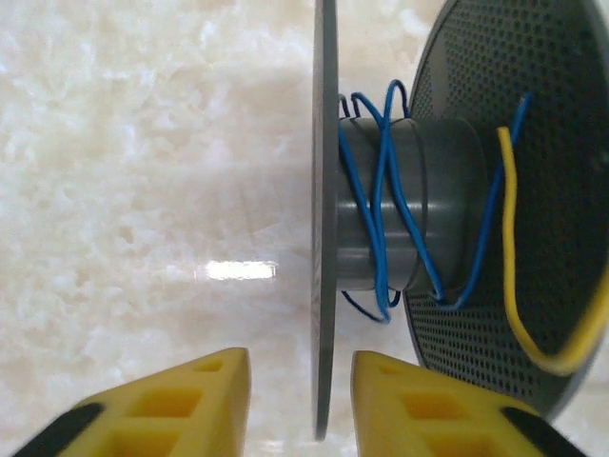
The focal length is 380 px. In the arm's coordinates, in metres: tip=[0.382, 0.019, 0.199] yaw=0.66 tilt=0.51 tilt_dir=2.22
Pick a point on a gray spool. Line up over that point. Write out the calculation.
Gray spool: pixel (441, 156)
Spot straight below the gripper: (299, 292)
Offset right in the picture: about 0.050 m
Offset up in the picture: about 0.063 m
Picture right, in the arm's axes = (cos(yaw), sin(yaw)) = (cos(0.66), sin(0.66)) = (0.790, 0.613)
Picture up, in the arm's axes = (-sin(yaw), cos(yaw)) = (-0.613, 0.790)
Move = offset right * picture right + offset up * picture up = 0.050 * (0.790, 0.613) + 0.063 * (-0.613, 0.790) = (0.001, 0.080) m
Goal = tip + move = (0.382, 0.019) + (0.001, 0.080) = (0.383, 0.099) m
Distance to move = sqrt(0.001^2 + 0.080^2) = 0.080 m
Lined up before the move (within 0.02 m)? 0.080 >= 0.02, so no
